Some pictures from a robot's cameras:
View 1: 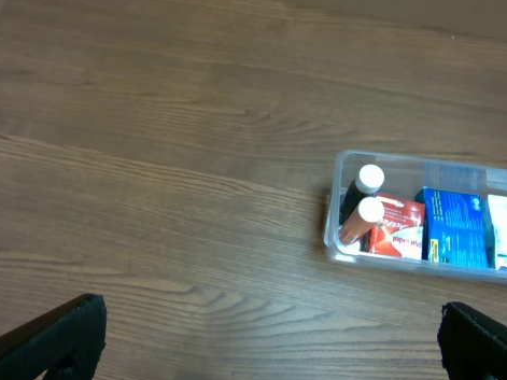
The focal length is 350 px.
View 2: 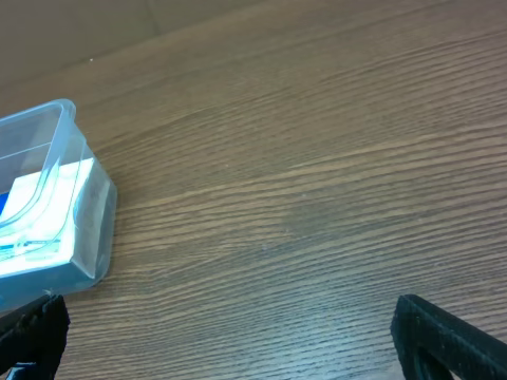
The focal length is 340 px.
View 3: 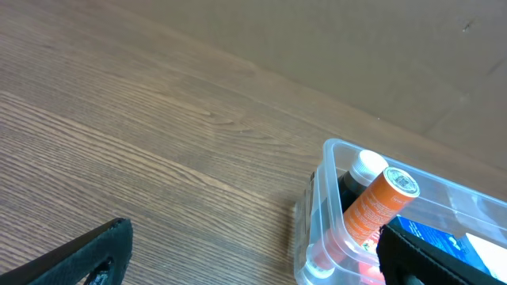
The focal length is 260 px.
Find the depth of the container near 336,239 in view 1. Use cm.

38.3

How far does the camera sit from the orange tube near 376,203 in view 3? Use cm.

18.3

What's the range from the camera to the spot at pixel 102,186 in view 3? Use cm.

25.3

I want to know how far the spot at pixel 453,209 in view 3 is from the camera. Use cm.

30.4

